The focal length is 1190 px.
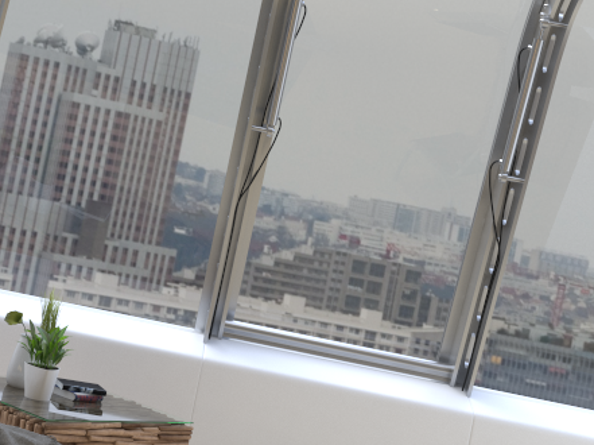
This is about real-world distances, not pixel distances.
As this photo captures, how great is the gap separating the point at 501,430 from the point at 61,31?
11.0 ft

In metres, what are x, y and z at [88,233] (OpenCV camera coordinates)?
(-1.25, 0.07, 7.07)

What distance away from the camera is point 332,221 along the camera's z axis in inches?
280

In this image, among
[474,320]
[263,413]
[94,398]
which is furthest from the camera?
[474,320]

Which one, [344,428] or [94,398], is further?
[344,428]

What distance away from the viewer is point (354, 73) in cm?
687

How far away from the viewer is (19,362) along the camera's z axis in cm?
564

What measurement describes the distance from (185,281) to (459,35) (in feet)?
7.03

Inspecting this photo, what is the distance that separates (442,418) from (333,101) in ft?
6.16

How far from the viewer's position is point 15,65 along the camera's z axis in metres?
6.78

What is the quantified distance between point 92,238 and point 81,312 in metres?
0.45

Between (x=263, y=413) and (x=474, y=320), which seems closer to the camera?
(x=263, y=413)

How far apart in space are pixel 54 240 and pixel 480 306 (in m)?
2.54

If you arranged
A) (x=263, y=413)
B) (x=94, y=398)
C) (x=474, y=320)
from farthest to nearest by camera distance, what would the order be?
(x=474, y=320), (x=263, y=413), (x=94, y=398)

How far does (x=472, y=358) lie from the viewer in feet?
23.2

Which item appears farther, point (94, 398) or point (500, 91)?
point (500, 91)

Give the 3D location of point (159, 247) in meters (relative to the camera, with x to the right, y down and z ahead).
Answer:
(-0.82, 0.15, 7.11)

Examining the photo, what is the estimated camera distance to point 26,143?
691 centimetres

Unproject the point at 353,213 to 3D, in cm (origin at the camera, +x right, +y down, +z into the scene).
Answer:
(33, -5, 709)

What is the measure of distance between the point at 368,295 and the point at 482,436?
1.02m

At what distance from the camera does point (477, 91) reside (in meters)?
6.92

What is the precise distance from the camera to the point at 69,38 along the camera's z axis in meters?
6.75

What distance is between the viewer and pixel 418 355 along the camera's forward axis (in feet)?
24.1
